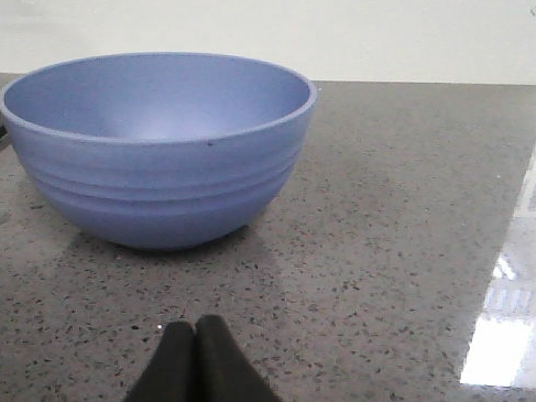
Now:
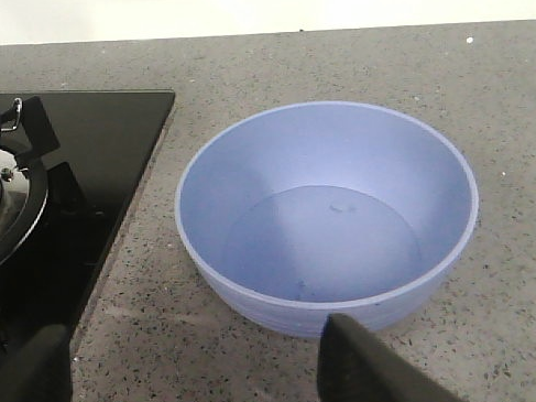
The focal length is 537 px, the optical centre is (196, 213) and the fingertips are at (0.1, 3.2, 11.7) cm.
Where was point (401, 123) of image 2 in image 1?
[247, 66]
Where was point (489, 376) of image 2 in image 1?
[337, 289]
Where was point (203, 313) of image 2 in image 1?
[25, 248]
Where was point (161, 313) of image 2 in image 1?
out of view
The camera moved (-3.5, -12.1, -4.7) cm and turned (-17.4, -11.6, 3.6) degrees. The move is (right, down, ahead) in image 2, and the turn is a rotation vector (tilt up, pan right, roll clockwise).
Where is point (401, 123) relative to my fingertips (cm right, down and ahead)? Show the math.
In image 1: (247, 66)
Lens distortion: small
Corrected for the turn = (247, 66) rotated by (17.4, 11.6, -3.6) degrees = (361, -152)
Shift in y = -152 - 123 = -275 px
Pixels from centre = -152 - 213 = -365 px
Depth = (focal length · move down - pixels from centre · move ahead) / shift = (537 · (-12.1) - (-365) · (-4.7)) / (-275) = (-6497.7 - 1715.5) / (-275) = -8213.2 / (-275) = 29.9 cm
Right of the camera ≈ 11.3 cm
Down from the camera ≈ -4.9 cm
Offset = (right, down, depth) - fingertips = (11.3, -4.9, 29.9) - (0.1, 3.2, 11.7) = (11.2, -8.1, 18.2) cm
Is that point where the fingertips would close? no
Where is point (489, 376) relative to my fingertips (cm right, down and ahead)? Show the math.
In image 1: (337, 289)
Lens distortion: small
Corrected for the turn = (337, 289) rotated by (17.4, 11.6, -3.6) degrees = (463, 110)
Shift in y = 110 - 376 = -266 px
Pixels from centre = 110 - 213 = -103 px
Depth = (focal length · move down - pixels from centre · move ahead) / shift = (537 · (-12.1) - (-103) · (-4.7)) / (-266) = (-6497.7 - 484.1) / (-266) = -6981.8 / (-266) = 26.2 cm
Right of the camera ≈ 14.1 cm
Down from the camera ≈ 7.8 cm
Offset = (right, down, depth) - fingertips = (14.1, 7.8, 26.2) - (0.1, 3.2, 11.7) = (14.0, 4.6, 14.5) cm
Is that point where the fingertips would close? no
